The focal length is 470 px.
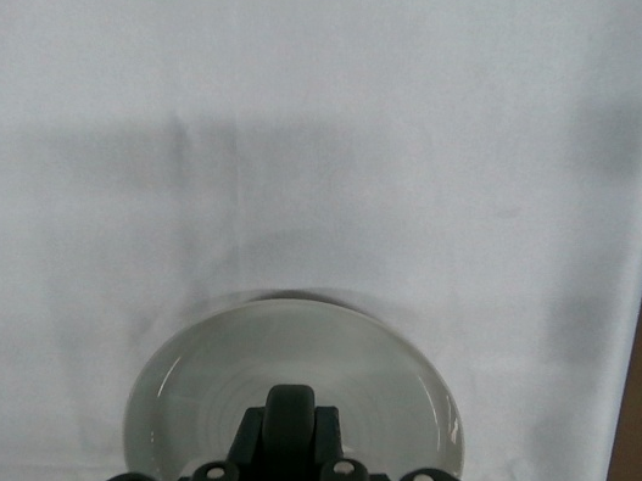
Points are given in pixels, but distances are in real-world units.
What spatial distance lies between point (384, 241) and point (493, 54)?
0.098m

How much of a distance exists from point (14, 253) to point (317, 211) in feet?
0.535

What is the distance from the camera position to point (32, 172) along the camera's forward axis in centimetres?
23.7

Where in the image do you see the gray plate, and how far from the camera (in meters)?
(199, 380), 0.250 meters

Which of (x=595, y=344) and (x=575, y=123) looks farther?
(x=595, y=344)

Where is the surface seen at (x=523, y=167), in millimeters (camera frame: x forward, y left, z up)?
(224, -96, 34)

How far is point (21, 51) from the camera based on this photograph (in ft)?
0.730

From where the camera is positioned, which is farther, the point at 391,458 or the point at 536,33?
the point at 391,458

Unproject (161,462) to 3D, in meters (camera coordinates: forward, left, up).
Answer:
(0.263, 0.092, -0.127)

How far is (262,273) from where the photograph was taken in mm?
244

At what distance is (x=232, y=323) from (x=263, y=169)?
0.080 meters

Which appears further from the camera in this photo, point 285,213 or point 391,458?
point 391,458

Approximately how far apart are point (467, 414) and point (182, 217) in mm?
188

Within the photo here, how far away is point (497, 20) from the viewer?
20.9 cm

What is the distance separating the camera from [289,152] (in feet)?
0.748

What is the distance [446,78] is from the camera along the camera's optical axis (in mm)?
216

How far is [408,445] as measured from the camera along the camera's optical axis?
0.257 meters

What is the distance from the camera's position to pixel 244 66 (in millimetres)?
219
